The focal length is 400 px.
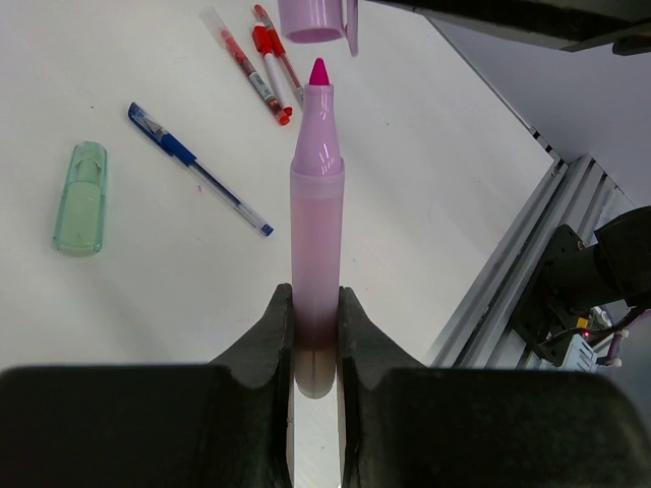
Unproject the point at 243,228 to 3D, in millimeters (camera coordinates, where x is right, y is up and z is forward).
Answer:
(-67, 16, 317)

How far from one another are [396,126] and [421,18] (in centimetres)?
24.7

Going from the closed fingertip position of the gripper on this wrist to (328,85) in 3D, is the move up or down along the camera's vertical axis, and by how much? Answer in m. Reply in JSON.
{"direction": "up", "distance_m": 0.058}

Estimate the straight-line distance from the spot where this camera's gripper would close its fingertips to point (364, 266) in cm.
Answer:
20.8

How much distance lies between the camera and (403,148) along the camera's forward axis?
17.47 inches

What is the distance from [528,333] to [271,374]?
1.301 ft

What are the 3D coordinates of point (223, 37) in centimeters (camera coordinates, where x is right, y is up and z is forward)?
(-10.3, 20.9, 38.9)

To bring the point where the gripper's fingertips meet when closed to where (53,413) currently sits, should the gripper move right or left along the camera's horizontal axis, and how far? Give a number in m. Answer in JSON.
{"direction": "left", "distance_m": 0.020}

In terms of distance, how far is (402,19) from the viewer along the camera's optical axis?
1.836ft

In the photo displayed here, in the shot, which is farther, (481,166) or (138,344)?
(481,166)

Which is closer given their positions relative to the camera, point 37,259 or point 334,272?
point 334,272

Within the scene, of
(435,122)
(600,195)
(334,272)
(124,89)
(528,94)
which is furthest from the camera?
(528,94)

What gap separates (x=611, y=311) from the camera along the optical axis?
0.492 m

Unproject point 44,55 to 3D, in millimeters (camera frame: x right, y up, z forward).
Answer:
(-216, 147, 300)

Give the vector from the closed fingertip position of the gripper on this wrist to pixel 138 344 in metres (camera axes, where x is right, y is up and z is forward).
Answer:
(-0.118, -0.042, 0.101)

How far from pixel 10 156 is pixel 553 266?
1.671ft

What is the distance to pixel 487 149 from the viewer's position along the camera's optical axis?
1.710 ft

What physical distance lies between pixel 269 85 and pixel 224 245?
0.184 m

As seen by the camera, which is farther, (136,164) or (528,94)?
(528,94)

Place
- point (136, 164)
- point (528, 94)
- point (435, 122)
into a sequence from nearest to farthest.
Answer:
1. point (136, 164)
2. point (435, 122)
3. point (528, 94)

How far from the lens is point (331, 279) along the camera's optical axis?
0.114m

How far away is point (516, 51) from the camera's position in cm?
62.0

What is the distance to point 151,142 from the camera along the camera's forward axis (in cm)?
31.0

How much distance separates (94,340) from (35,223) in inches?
3.38

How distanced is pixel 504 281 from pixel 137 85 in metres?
0.408

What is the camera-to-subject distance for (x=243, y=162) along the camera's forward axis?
34.2cm

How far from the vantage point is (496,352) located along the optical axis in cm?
38.4
